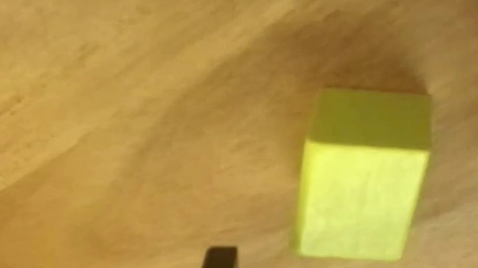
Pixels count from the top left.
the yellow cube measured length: 43 mm
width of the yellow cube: 29 mm
